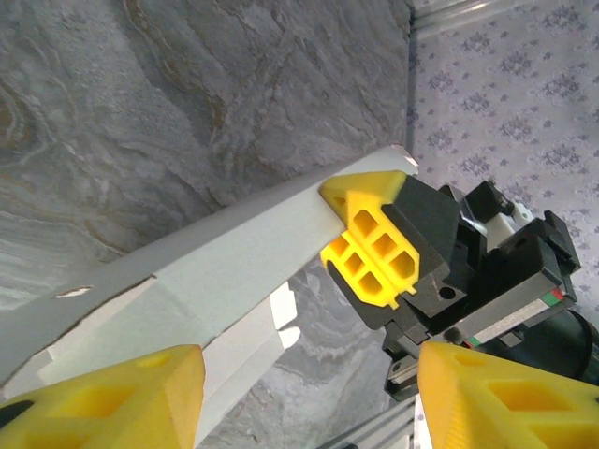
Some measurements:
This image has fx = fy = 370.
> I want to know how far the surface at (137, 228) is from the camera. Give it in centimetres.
27.7 centimetres
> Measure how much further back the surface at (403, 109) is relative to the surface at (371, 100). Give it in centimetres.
9.2 centimetres
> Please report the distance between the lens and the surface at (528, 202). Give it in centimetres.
59.9 centimetres
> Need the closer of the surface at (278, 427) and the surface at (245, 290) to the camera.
the surface at (245, 290)
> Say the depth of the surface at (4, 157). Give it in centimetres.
21.5 centimetres
